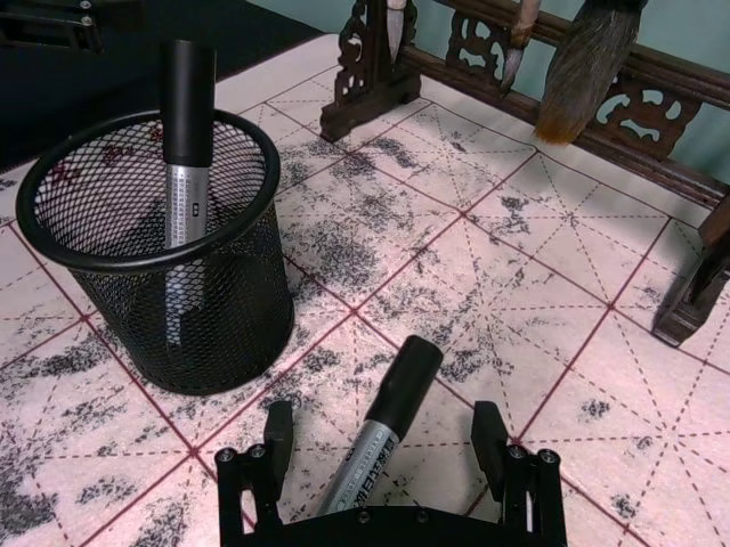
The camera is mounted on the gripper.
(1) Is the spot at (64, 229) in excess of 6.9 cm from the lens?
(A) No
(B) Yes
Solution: (B) Yes
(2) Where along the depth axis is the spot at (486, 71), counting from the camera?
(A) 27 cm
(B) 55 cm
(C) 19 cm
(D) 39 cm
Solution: (A) 27 cm
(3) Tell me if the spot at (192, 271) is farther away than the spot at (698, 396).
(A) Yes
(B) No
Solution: (B) No
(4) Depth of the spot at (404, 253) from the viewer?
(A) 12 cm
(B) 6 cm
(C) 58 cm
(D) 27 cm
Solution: (D) 27 cm
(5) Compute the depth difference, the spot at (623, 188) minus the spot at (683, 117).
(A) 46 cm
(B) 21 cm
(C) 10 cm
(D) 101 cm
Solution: (C) 10 cm
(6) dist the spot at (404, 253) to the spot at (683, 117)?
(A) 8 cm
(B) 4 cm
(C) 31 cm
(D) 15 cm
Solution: (D) 15 cm
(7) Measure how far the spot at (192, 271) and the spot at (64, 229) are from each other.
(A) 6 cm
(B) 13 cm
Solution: (A) 6 cm
